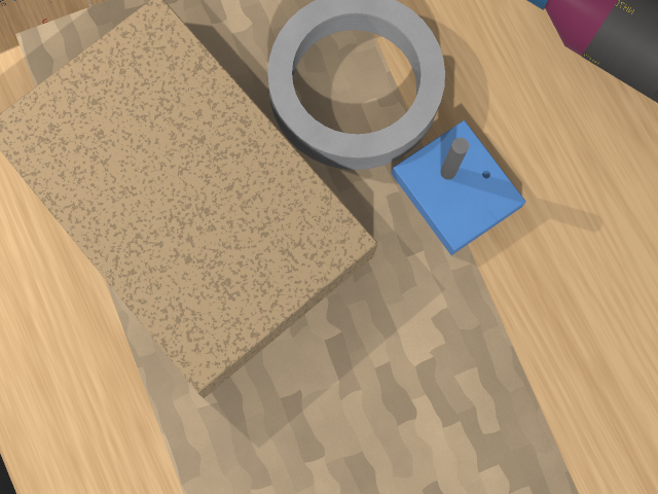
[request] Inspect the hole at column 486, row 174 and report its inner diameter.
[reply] 0.2 in
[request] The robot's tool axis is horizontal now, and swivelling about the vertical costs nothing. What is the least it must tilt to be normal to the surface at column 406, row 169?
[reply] 90 degrees
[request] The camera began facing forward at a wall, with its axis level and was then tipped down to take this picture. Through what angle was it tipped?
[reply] 77 degrees
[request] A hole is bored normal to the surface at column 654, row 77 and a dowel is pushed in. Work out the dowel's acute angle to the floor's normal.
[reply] 63 degrees
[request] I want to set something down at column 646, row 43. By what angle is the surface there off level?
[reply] 31 degrees
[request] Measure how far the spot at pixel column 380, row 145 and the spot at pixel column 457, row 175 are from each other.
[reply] 1.9 in
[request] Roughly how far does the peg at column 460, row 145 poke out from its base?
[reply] 1.9 in
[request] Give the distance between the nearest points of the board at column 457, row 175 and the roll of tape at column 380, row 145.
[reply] 0.2 in
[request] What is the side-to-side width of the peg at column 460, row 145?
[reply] 0.4 in
